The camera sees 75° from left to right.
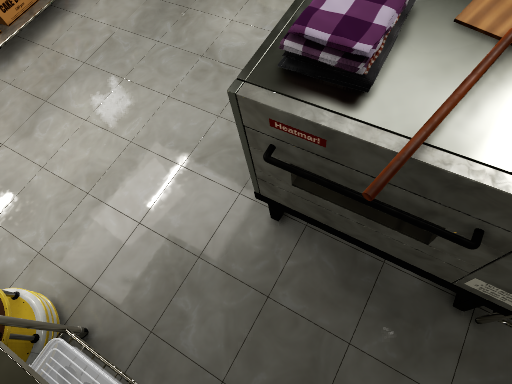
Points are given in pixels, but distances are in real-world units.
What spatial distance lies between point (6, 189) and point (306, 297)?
7.724 feet

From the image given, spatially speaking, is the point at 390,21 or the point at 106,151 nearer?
the point at 390,21

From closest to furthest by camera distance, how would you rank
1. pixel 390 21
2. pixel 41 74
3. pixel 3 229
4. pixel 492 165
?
pixel 492 165, pixel 390 21, pixel 3 229, pixel 41 74

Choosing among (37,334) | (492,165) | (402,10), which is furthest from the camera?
(37,334)

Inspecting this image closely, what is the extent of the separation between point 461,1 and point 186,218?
1.811m

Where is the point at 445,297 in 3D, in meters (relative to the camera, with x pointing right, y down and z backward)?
(1.042, 0.580, -1.847)

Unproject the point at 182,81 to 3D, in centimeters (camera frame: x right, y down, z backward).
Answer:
(-62.1, -93.4, -283.7)

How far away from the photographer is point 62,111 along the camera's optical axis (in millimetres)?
2850

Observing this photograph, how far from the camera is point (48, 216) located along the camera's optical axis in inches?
94.29

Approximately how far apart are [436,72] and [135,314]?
194.7 centimetres

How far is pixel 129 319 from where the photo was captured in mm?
2001

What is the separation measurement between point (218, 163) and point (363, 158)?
1.548 m

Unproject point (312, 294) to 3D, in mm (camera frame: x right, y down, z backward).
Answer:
(326, 592, -1939)

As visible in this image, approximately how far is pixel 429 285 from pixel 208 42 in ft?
8.514

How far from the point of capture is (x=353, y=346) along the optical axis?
179.5 centimetres

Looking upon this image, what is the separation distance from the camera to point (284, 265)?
6.674 feet

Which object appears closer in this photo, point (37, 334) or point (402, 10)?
point (402, 10)

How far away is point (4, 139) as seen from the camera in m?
2.785

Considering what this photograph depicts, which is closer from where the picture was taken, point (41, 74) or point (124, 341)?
point (124, 341)

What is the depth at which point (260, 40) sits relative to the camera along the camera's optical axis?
294.7 centimetres

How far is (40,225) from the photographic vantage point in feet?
7.774

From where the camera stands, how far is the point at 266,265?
204.7 centimetres

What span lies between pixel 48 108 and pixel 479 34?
3.096 m
